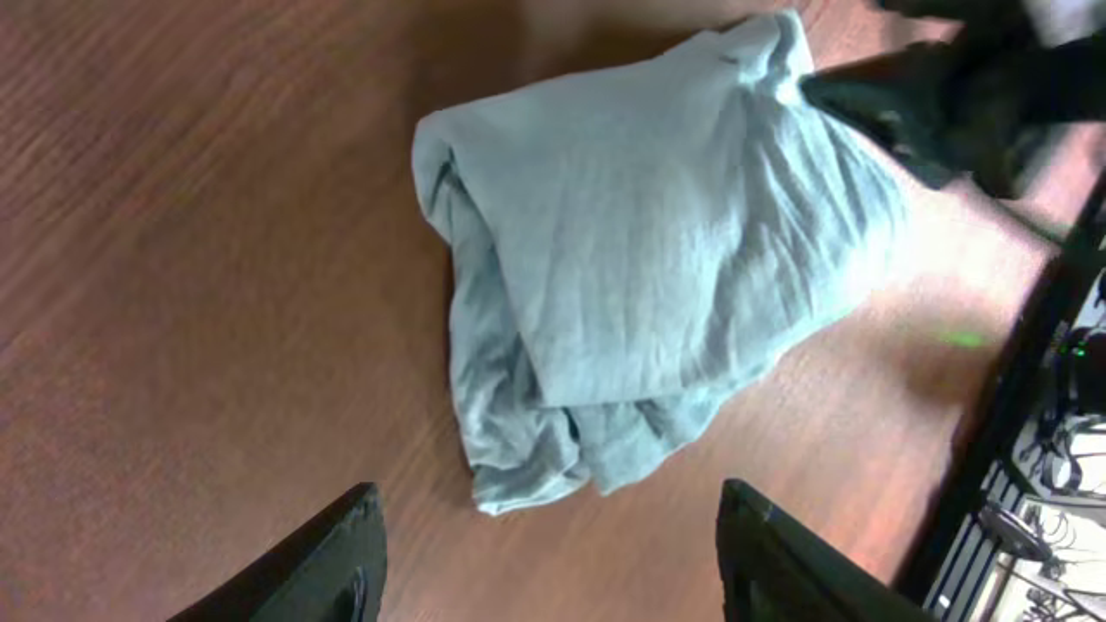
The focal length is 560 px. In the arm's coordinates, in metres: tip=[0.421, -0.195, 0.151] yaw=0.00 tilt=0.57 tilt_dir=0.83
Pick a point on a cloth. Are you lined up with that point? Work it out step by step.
Cloth: pixel (662, 213)
Where the gripper would land: (405, 373)
Error right in the picture ≈ 0.109 m
Error up in the picture ≈ 0.071 m
Picture right, in the arm's axes = (cos(yaw), sin(yaw)) = (cos(0.00), sin(0.00)) = (1.000, 0.000)
Picture up, in the arm's axes = (-sin(yaw), cos(yaw)) = (0.000, 1.000)
Move = error right × picture right + error up × picture up = 0.109 × (1.000, 0.000) + 0.071 × (0.000, 1.000) = (0.109, 0.071) m
New position = tip + move = (0.421, -0.195) + (0.109, 0.071) = (0.530, -0.124) m
Distance to move = √(0.109² + 0.071²) = 0.130 m
Lined up (within 0.02 m)? 0.130 ≥ 0.02, so no
